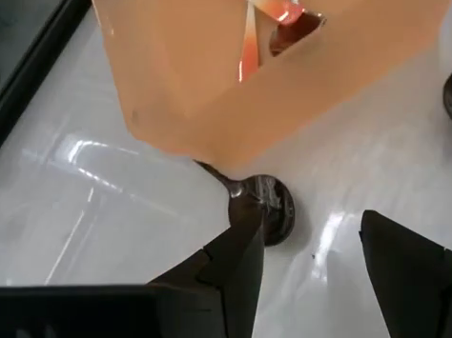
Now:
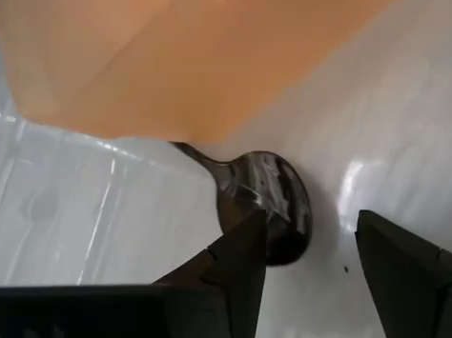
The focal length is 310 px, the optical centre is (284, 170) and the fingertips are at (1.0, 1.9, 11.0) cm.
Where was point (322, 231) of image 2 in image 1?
[298, 230]
